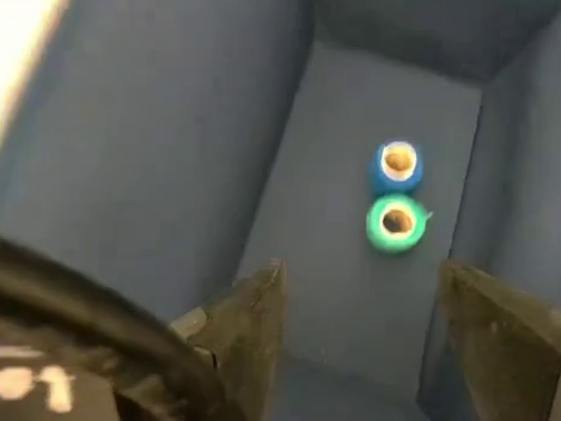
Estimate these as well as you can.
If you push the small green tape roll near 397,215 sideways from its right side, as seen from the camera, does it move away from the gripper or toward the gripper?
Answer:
toward the gripper
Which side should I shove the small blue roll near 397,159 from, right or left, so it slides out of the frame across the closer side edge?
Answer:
left
